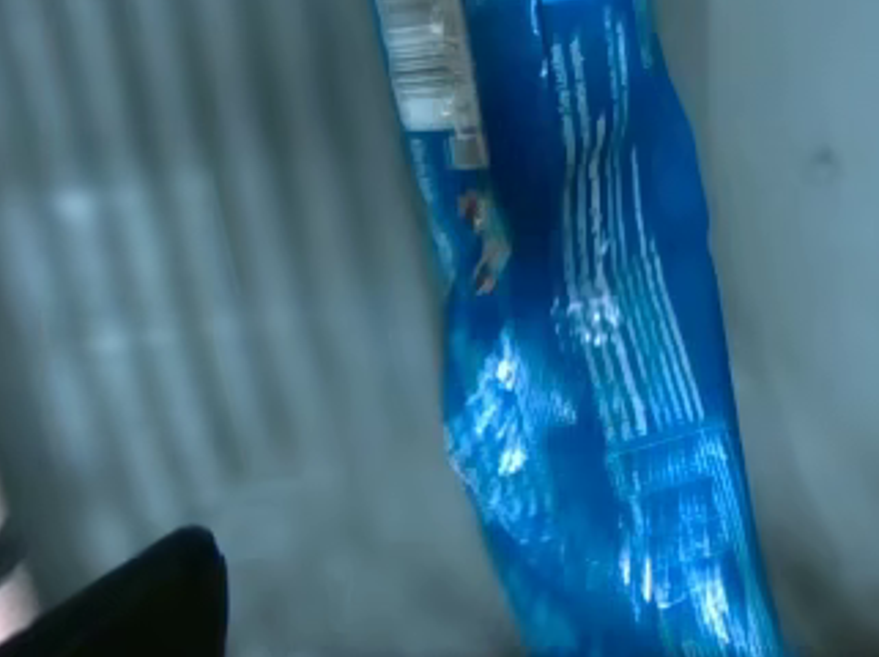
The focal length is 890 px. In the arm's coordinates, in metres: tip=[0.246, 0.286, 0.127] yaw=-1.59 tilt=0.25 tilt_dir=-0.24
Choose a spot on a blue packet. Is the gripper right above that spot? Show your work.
Blue packet: at (579, 291)
Spot straight below the gripper: (541, 355)
Error right in the picture ~ 0.007 m
Error up in the picture ~ 0.013 m
Picture right, in the arm's axes = (cos(yaw), sin(yaw)) = (cos(-1.59), sin(-1.59)) = (-0.019, -1.000)
Picture up, in the arm's axes = (-sin(yaw), cos(yaw)) = (1.000, -0.019)
Move = error right * picture right + error up * picture up = 0.007 * (-0.019, -1.000) + 0.013 * (1.000, -0.019) = (0.013, -0.007) m
New position = tip + move = (0.246, 0.286) + (0.013, -0.007) = (0.259, 0.279) m
Distance to move = sqrt(0.013**2 + (-0.007)**2) = 0.015 m
Lined up (within 0.02 m)? 0.015 < 0.02, so yes
